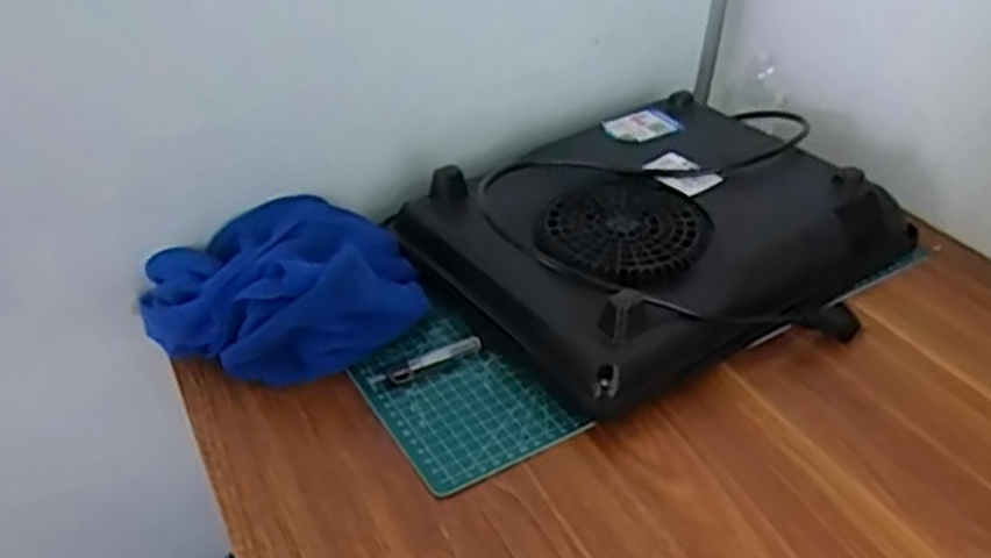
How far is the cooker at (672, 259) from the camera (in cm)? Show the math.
Edges: (389, 224), (914, 245)
Physical size ≈ 42.4 cm
Apparent size = √((914 − 389)² + (245 − 224)²) = 525 px
Focal length ≈ 880 px
Distance = focal length × physical size ÷ apparent size = 880 × 42.4 ÷ 525 = 71.1 cm
